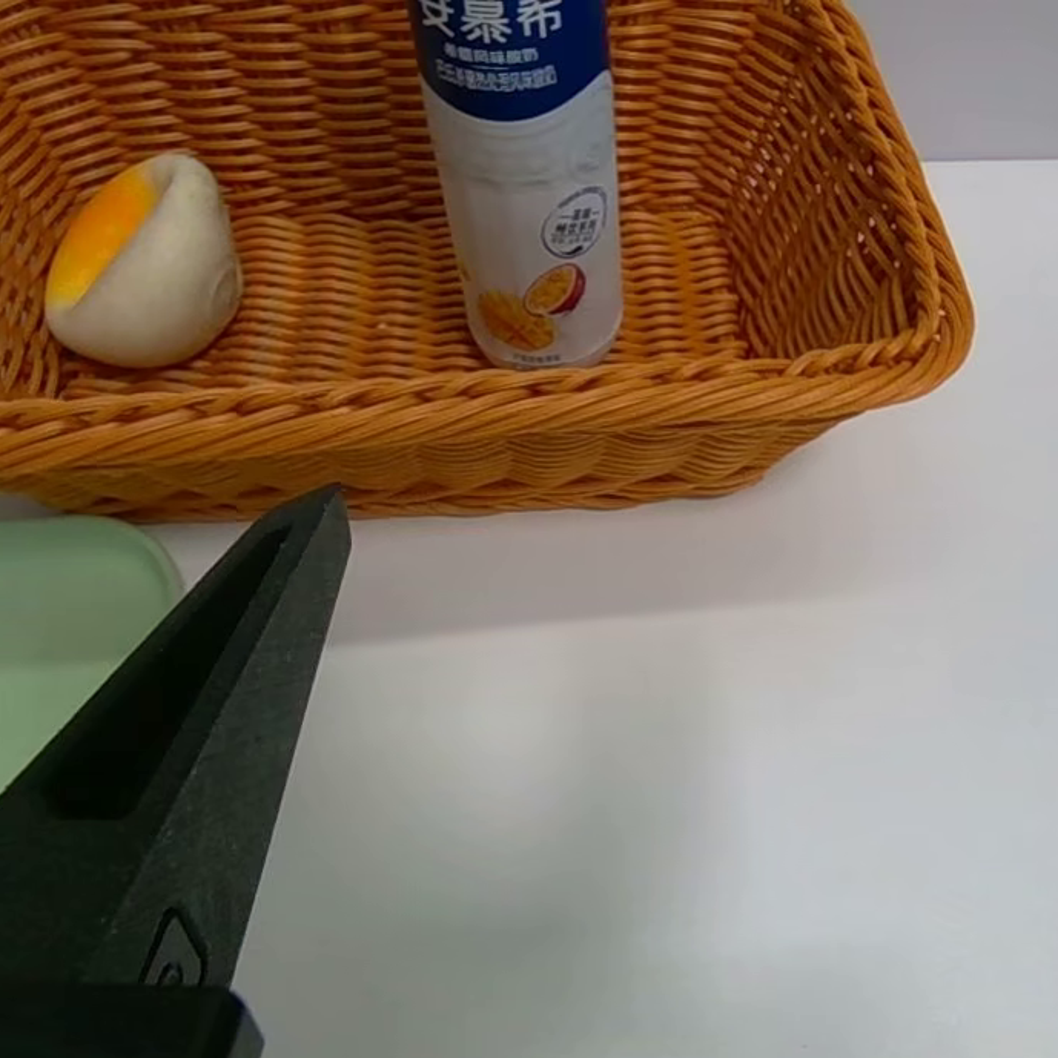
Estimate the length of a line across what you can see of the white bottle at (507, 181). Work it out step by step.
Actual size ~ 4.8 cm
Opposite edges: (442, 187), (618, 173)
Apparent size = sqrt((618 - 442)**2 + (187 - 173)**2) = 177 px
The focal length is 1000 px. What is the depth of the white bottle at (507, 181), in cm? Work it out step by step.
Distance = focal length * actual size / apparent size = 1000 * 4.8 / 177 = 27.1 cm
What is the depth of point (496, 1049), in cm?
24.2
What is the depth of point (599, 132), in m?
0.262
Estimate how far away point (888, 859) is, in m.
0.275
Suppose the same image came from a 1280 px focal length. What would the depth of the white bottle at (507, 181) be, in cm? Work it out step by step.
Distance = focal length * actual size / apparent size = 1280 * 4.8 / 177 = 34.7 cm
